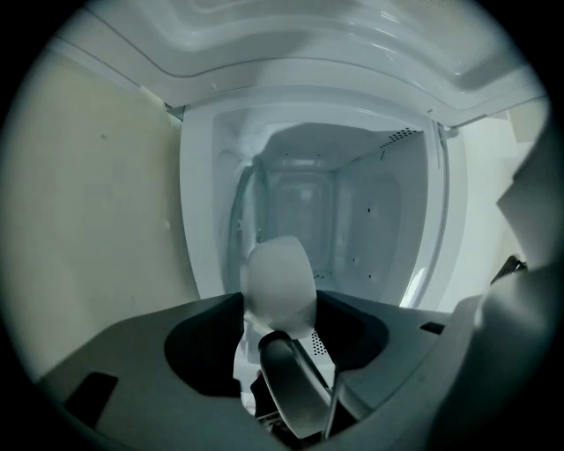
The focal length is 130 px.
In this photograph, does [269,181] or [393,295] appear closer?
[393,295]

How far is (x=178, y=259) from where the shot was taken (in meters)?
0.105

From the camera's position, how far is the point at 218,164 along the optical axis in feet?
0.311

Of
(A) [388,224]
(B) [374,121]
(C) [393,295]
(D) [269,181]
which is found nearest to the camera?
(B) [374,121]

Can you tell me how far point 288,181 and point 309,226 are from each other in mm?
128

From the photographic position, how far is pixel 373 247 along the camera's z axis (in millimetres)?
175

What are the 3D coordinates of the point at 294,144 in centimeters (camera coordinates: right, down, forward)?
(2.1, -12.5, 18.7)

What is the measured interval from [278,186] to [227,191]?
230mm

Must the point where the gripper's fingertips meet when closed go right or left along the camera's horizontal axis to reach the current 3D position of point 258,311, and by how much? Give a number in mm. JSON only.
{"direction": "left", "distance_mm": 23}

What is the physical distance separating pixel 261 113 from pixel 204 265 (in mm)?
129

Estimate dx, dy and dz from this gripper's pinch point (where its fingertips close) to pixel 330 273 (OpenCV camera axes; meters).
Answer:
(0.128, 0.078, 0.230)

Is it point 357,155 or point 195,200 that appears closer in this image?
point 195,200

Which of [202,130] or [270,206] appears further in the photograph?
[270,206]

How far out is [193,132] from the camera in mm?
79

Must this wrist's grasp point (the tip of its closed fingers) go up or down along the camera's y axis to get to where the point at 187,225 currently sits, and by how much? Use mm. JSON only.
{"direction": "up", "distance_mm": 54}

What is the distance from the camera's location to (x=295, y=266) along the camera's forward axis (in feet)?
0.282

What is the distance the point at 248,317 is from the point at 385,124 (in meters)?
0.190

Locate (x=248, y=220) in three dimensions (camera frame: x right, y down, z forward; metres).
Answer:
(-0.041, -0.006, 0.163)

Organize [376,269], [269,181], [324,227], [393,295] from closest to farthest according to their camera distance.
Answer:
1. [393,295]
2. [376,269]
3. [269,181]
4. [324,227]

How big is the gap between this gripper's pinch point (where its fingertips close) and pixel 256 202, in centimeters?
13.3

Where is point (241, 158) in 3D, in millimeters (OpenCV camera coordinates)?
(-43, -74, 134)

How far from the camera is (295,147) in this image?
0.199 m

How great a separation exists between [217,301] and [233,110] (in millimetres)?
127

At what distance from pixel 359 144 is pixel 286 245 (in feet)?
0.504

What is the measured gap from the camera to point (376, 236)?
0.166m

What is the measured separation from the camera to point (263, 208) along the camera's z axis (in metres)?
0.261

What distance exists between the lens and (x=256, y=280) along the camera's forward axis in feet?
0.280
